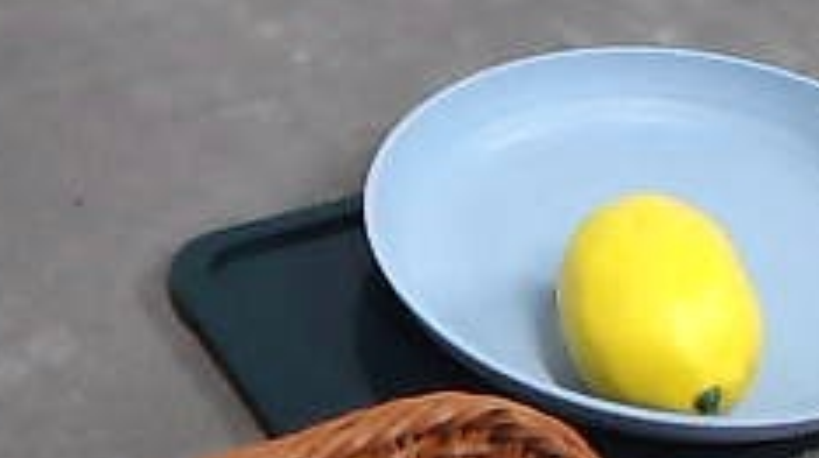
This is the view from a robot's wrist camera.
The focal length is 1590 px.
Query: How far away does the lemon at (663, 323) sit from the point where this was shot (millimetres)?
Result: It's about 454 millimetres away.
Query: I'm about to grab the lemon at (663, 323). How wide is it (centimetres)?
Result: About 5.8 centimetres.
